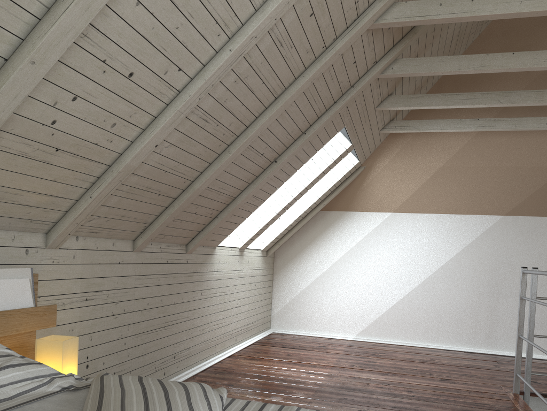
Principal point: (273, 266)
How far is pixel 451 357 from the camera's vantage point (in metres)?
4.15

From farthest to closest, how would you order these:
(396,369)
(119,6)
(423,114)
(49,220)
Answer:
(423,114)
(396,369)
(49,220)
(119,6)

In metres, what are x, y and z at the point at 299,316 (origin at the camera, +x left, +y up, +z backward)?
(-0.27, -0.51, -4.90)

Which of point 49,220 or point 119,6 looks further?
point 49,220

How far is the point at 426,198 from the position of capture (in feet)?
14.6

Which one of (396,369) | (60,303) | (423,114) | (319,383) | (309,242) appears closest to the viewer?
(60,303)

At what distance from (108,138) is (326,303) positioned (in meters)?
3.52

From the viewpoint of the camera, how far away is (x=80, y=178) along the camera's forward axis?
1649mm

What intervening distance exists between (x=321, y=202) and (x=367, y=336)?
1.42 meters

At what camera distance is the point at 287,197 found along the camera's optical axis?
377 cm

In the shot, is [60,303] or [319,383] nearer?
[60,303]

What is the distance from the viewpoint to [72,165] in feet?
5.13

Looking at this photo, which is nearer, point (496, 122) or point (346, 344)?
point (496, 122)

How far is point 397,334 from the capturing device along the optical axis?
4644 mm

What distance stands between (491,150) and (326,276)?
6.24ft

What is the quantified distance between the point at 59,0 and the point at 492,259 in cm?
423

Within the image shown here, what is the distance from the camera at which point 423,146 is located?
417cm

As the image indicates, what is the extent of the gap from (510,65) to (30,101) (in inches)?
93.8

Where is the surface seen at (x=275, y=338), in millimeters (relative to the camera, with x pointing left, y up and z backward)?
(-23, -700, -4588)

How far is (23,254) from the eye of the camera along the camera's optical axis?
1.69 meters

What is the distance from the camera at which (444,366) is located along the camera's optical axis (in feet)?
12.4

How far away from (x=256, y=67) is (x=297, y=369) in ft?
7.16

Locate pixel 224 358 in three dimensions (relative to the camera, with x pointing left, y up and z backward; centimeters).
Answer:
(38, -70, -359)
